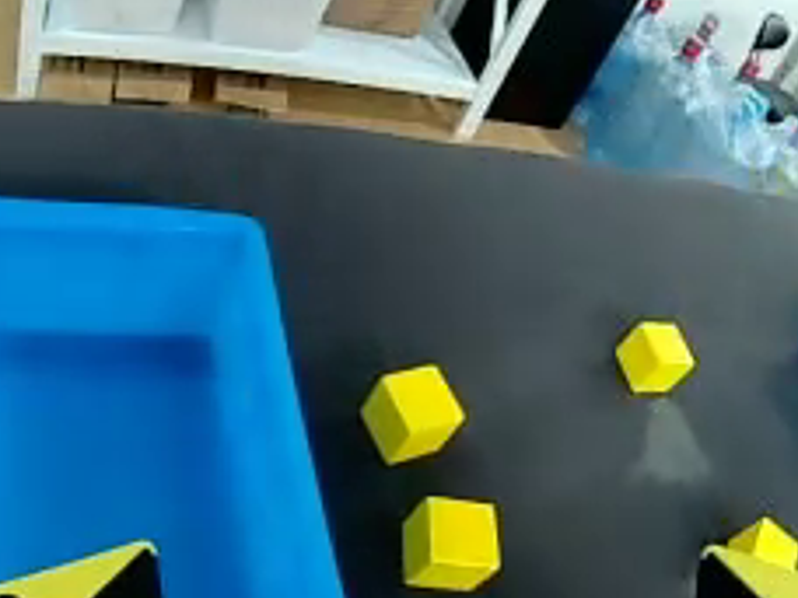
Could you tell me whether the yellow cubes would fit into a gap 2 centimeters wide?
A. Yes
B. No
B

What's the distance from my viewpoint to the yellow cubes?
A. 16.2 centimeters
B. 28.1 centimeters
B

